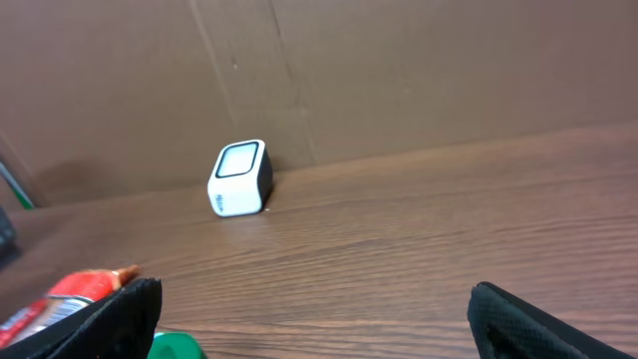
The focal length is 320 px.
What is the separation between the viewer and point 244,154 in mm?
566

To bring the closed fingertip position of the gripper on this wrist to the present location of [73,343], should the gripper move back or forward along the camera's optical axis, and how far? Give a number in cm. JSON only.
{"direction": "back", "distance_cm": 3.2}

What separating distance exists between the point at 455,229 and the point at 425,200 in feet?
0.248

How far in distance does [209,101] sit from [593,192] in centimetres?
62.0

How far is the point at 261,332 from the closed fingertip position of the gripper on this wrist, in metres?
0.257

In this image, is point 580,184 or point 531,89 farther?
point 531,89

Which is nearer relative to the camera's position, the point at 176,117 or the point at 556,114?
the point at 556,114

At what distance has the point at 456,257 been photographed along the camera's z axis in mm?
341

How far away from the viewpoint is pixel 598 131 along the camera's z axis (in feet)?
1.647

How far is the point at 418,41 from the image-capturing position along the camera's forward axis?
0.518m

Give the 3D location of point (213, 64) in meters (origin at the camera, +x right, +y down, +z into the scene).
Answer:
(-0.190, -0.212, 0.599)

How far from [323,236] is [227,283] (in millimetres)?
134

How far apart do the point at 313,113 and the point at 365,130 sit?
0.335 feet

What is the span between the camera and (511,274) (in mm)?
304

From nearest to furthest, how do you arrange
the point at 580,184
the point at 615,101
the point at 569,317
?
the point at 569,317, the point at 580,184, the point at 615,101

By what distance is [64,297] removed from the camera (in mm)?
393

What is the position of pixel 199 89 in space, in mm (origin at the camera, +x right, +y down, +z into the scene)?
(-226, -173, 628)

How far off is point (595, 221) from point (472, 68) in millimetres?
293

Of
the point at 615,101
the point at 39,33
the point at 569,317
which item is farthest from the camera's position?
the point at 39,33

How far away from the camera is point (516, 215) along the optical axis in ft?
1.234

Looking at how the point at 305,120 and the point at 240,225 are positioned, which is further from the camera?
the point at 305,120

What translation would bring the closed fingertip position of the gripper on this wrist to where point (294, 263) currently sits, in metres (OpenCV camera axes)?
(-0.026, 0.070, 0.304)

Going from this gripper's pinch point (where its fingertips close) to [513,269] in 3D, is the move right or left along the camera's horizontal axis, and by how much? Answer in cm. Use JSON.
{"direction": "right", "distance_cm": 19.1}

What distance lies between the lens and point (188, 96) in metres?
0.640

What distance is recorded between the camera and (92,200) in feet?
2.736

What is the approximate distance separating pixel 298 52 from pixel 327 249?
348mm

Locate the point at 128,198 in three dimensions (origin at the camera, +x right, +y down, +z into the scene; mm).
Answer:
(-439, 48, 751)
